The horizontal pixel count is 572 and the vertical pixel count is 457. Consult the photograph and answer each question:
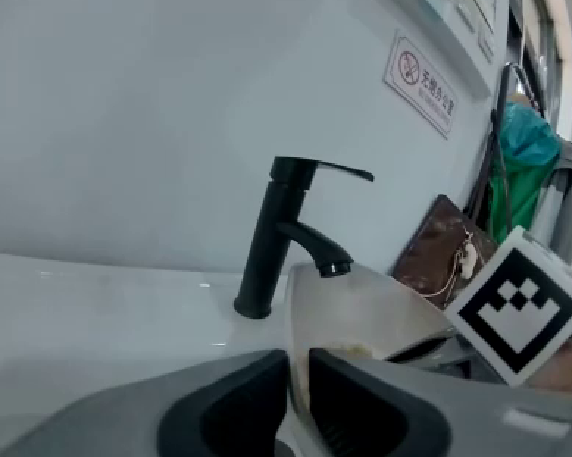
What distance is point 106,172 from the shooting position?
21.7 centimetres

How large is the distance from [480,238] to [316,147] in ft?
1.527

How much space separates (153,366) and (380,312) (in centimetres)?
28.4

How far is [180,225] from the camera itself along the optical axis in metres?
0.276

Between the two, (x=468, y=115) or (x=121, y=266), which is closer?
(x=121, y=266)

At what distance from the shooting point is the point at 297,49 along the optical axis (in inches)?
10.22

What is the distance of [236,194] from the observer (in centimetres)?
29.6

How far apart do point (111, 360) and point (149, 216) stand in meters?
0.171

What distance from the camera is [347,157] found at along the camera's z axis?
0.350 metres

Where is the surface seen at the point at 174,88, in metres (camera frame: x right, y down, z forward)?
(-0.128, -0.160, 0.221)

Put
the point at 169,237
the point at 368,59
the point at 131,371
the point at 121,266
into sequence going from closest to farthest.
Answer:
the point at 131,371 < the point at 121,266 < the point at 169,237 < the point at 368,59

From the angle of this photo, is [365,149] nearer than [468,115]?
Yes

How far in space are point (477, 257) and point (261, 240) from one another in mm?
506

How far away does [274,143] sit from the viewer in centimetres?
29.5

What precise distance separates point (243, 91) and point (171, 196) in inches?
6.15

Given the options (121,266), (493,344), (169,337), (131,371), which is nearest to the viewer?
(493,344)

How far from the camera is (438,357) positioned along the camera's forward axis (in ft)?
0.402

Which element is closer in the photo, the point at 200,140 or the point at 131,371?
the point at 131,371

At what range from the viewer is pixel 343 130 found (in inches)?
12.99

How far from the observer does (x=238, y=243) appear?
0.319m

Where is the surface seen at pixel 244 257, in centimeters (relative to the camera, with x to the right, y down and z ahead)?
(-6.2, 4.4, 32.9)

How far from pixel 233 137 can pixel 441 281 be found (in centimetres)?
49.9

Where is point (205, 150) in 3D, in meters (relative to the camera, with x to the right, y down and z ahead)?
(-0.099, -0.096, 0.261)
